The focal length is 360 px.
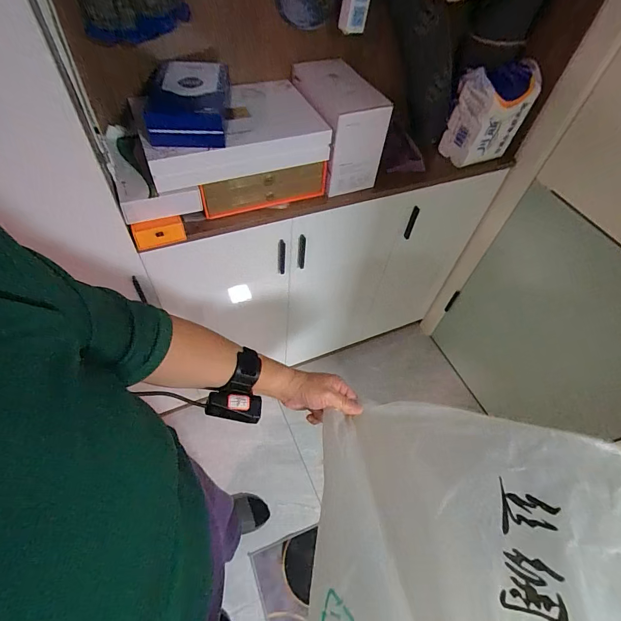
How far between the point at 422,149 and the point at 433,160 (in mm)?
43

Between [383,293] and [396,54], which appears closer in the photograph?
[396,54]

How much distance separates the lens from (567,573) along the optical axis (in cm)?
31.8

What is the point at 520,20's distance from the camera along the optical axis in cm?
80.7

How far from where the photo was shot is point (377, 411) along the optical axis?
0.500 meters

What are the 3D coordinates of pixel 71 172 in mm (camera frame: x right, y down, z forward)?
(-420, -242, 636)

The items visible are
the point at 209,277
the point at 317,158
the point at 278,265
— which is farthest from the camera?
the point at 278,265

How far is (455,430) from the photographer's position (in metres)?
0.431

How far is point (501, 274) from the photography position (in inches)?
52.15

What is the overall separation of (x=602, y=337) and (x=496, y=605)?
1.252m

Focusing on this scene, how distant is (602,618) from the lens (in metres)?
0.298

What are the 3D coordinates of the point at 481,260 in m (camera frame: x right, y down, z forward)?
(0.626, -0.182, 1.330)

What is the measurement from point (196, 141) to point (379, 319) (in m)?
1.035

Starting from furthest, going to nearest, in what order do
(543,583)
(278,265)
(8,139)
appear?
(278,265) → (8,139) → (543,583)

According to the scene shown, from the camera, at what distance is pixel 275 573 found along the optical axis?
3.707 ft

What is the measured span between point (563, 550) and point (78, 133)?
83.3 centimetres

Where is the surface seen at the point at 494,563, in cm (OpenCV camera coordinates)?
(16.9, 23.3, 33.4)

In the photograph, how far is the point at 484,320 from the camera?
145.9 cm

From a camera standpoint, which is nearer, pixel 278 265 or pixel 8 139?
pixel 8 139

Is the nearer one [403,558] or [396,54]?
[403,558]

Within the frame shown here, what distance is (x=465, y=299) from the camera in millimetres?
1455

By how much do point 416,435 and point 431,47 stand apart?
861 millimetres
